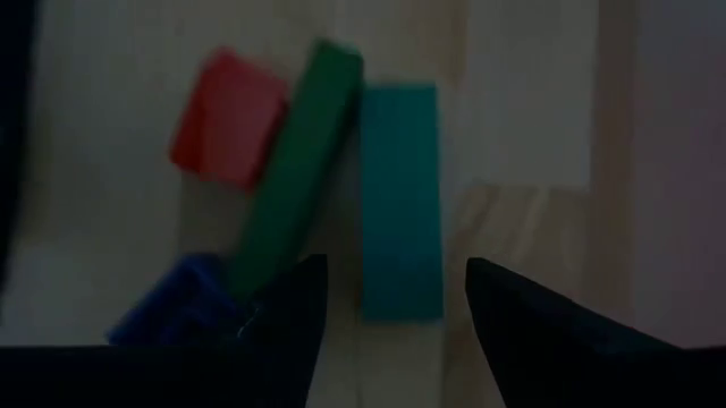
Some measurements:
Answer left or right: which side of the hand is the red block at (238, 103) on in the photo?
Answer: left
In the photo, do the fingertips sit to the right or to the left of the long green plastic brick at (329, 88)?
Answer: right
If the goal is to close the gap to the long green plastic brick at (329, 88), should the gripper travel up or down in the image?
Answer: up
